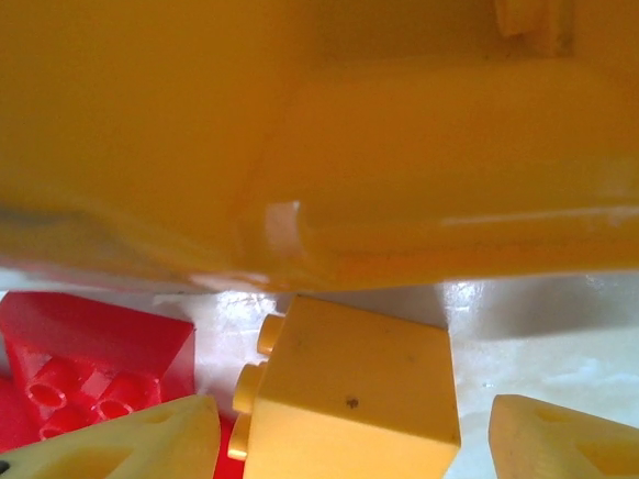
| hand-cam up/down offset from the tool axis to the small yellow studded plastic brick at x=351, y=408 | 1.2 centimetres up |
